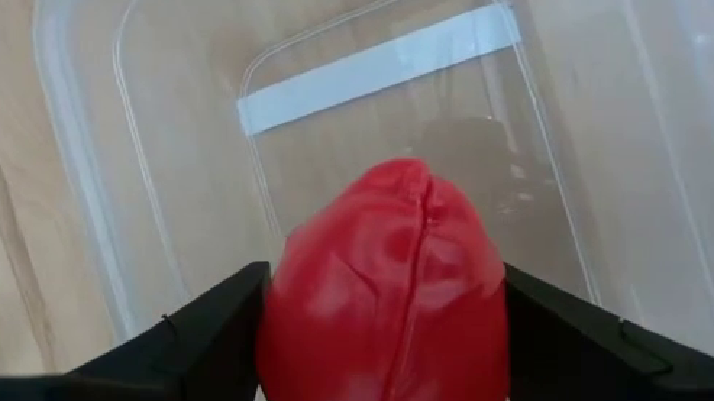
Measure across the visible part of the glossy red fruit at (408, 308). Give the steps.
True size: about 4.0 cm
Endpoints: (265, 308), (504, 308)
Size in pixels = 504 - 265 = 239 px
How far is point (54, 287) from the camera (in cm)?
17.1
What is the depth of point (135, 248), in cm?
16.0
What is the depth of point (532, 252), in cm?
12.5
